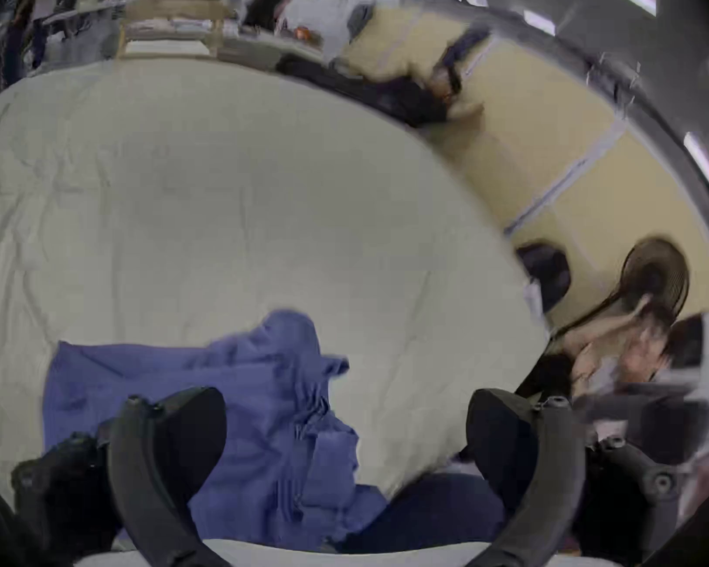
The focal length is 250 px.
Operator: From the camera, how far is the surface at (163, 174)? [meters]
Robot: 0.270
Operator: Does the surface at (482, 95) appear deeper in the image than the surface at (373, 342)?
Robot: yes
Operator: distance camera the surface at (297, 479)
[meters]
Robot: 0.182
Operator: For this image, determine the depth of the surface at (336, 197). [meters]
Robot: 0.462
Operator: Camera distance of the surface at (296, 240)? [meters]
Robot: 0.347
